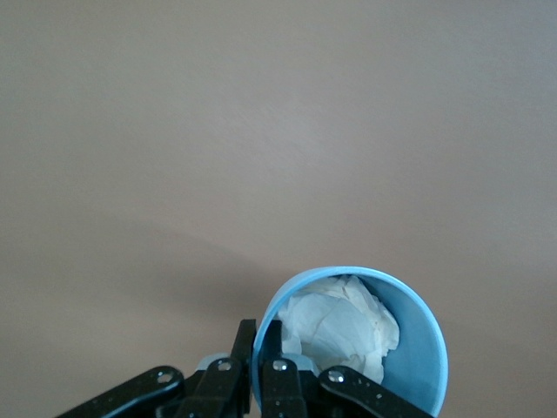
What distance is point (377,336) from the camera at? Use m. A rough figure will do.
I'd say 0.16 metres.
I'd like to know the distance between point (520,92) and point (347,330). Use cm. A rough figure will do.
Roughly 28 centimetres in a straight line.
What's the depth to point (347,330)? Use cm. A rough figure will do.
Estimated at 16 centimetres.
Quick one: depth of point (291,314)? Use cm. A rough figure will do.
Its depth is about 16 centimetres.
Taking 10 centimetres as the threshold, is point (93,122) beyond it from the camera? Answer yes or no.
yes
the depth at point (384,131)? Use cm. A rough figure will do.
That's 29 centimetres.
